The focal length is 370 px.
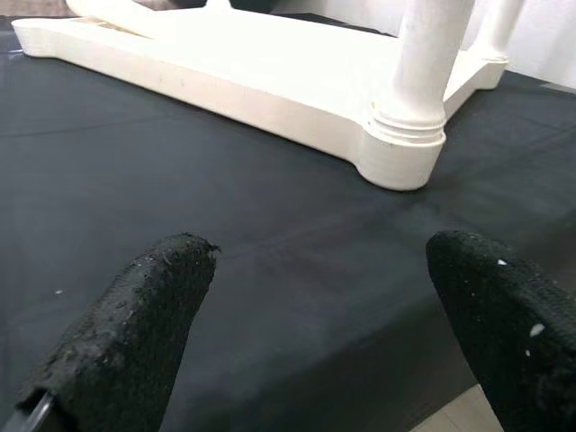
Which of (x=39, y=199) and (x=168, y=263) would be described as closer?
(x=168, y=263)

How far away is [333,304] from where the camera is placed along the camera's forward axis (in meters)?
0.165

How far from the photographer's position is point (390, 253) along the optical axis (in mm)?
196

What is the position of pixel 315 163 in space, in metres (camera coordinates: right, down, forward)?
(0.018, -0.041, 0.271)

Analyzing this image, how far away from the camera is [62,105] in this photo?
12.62 inches

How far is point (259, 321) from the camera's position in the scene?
15.4cm

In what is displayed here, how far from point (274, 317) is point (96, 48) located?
0.383 m

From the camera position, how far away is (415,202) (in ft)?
0.779

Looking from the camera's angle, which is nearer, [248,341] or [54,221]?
[248,341]

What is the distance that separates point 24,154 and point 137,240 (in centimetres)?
13.2

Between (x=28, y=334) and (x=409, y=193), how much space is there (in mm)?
219

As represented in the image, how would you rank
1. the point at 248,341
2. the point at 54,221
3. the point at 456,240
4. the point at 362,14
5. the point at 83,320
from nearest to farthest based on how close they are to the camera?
1. the point at 83,320
2. the point at 456,240
3. the point at 248,341
4. the point at 54,221
5. the point at 362,14

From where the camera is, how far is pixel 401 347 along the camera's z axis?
166 millimetres

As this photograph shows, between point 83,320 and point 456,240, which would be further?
point 456,240

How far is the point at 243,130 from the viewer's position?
308 mm

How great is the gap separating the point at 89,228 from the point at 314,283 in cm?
12.2

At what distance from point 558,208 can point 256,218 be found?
0.207 meters

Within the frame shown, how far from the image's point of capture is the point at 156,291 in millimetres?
69

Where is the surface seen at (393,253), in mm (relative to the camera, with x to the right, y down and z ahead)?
(55, 19, 196)

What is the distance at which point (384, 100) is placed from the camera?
9.48 inches

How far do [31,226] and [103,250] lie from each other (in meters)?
0.045

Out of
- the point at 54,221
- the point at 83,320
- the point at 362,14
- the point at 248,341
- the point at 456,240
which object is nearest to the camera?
the point at 83,320

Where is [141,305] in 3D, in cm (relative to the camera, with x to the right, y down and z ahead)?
(-2.6, 1.5, 6.4)
